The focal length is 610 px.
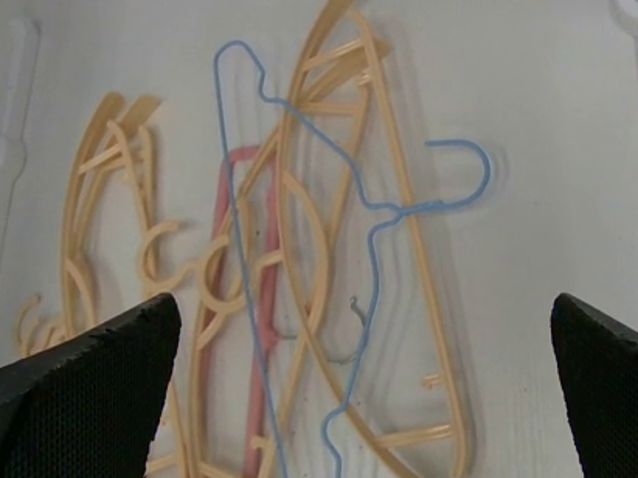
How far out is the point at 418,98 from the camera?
1.589 feet

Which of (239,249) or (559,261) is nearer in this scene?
(559,261)

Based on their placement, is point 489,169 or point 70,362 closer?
point 70,362

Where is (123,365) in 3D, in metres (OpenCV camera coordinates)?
(-0.037, 0.024, 0.120)

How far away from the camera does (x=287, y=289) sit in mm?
506

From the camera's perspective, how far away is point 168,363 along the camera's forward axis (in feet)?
0.481

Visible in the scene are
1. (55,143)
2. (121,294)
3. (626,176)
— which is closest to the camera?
(626,176)

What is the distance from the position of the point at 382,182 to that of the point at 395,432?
7.47 inches

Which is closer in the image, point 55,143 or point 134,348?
point 134,348

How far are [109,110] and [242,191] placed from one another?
0.199m

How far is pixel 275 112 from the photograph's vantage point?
0.560 metres

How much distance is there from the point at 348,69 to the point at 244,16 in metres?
0.158

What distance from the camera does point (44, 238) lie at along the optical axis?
690 millimetres

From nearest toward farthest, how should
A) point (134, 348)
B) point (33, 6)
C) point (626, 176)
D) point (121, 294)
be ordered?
point (134, 348)
point (626, 176)
point (121, 294)
point (33, 6)

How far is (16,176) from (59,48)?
0.165 meters

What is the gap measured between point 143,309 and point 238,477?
37.9 cm

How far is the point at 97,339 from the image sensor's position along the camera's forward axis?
0.374 ft

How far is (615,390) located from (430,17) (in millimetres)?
446

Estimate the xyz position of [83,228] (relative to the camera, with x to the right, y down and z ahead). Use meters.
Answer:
(-0.240, -0.011, 0.646)

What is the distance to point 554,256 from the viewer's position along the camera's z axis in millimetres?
400

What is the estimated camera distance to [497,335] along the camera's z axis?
40.9 cm

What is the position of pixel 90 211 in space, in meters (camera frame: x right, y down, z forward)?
(-0.234, -0.029, 0.651)

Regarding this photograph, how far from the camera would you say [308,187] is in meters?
0.521
